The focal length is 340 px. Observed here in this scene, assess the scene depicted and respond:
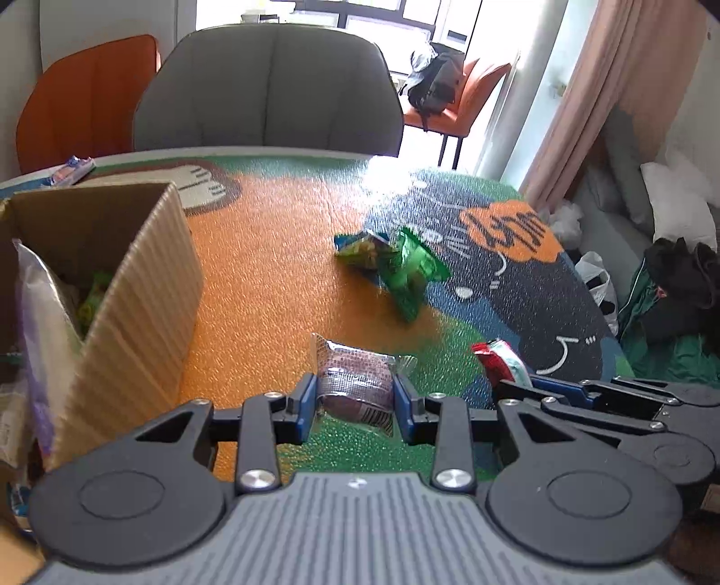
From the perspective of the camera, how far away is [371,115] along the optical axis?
1.657 ft

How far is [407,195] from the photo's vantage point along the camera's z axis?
37.1 cm

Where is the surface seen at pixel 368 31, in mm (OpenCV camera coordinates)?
(105, -2383, 2239)

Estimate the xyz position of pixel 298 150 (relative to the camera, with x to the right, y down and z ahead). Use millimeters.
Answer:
(-76, -200, 407)

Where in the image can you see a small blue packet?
[72,169]

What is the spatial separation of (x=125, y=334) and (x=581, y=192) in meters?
2.052

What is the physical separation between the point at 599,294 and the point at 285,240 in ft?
5.049

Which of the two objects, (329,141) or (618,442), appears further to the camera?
(329,141)

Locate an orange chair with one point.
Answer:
(86,99)

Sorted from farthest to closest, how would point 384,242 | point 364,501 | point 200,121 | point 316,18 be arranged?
point 316,18 → point 200,121 → point 384,242 → point 364,501

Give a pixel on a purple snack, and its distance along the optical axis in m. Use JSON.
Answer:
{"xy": [356, 383], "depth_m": 0.141}

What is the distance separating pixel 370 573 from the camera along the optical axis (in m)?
0.037

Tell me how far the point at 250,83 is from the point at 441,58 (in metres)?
1.374

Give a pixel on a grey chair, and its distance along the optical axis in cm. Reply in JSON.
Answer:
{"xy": [270, 90], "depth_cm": 50.7}

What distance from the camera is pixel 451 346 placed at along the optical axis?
0.794ft

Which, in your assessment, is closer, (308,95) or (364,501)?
(364,501)

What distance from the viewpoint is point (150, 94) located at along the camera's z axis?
40.6 cm

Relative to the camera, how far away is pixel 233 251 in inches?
10.52

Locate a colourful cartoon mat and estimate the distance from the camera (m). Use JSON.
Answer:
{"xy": [279, 252], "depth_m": 0.275}

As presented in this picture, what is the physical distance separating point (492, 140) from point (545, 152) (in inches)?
12.11

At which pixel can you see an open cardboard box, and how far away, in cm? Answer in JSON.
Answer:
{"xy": [135, 279], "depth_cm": 11.4}

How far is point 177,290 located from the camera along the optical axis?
0.155 m

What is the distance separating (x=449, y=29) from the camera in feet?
6.972
